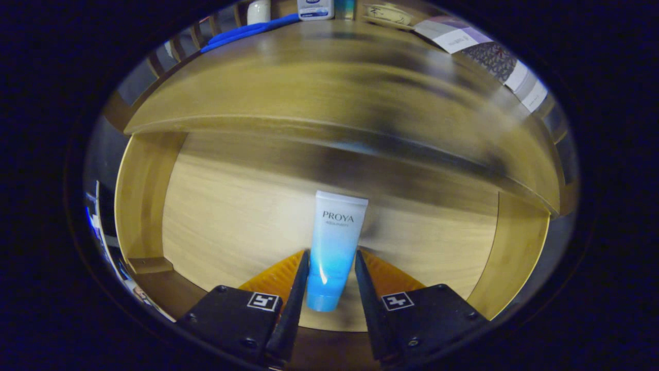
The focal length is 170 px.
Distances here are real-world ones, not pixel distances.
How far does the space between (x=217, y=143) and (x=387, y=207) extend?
0.21 meters

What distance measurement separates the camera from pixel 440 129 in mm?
158

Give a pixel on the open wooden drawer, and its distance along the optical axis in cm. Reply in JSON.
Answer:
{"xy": [232, 221], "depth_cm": 14.5}

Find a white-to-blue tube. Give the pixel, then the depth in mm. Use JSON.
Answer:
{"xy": [334, 242], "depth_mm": 114}

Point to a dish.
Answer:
(386, 14)

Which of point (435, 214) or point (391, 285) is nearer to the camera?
point (391, 285)

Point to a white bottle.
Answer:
[258, 12]

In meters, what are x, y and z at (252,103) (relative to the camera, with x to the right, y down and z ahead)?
(-0.107, -0.126, 0.170)

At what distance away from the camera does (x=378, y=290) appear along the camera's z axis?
72mm

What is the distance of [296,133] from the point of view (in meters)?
0.16

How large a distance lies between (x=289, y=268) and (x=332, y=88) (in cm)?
22.0

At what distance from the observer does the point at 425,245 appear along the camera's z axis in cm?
13.7

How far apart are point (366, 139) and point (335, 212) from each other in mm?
91

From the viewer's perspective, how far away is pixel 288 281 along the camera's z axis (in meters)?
0.08

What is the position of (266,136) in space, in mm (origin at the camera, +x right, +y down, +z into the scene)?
(-73, -63, 161)

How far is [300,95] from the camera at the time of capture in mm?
169

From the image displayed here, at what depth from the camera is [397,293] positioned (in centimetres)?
6.3

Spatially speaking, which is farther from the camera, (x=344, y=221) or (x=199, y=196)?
(x=199, y=196)

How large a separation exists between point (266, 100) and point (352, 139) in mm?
128

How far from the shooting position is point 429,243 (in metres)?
0.14

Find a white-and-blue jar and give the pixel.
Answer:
[315,10]

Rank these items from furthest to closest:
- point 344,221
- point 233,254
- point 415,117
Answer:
point 415,117, point 233,254, point 344,221
